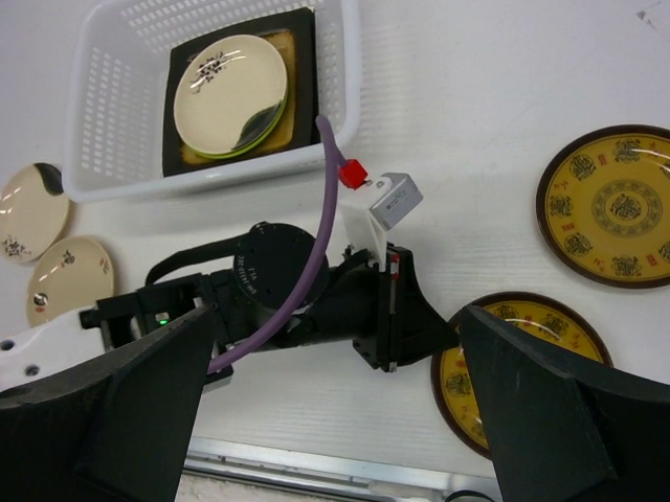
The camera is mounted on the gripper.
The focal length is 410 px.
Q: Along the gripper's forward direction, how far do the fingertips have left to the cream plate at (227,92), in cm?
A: Around 38.8 cm.
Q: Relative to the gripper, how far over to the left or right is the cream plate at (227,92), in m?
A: 0.129 m left.
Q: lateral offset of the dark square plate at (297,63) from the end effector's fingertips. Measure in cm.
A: 4.3 cm left.
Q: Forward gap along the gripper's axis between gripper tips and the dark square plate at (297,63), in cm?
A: Around 38.9 cm.
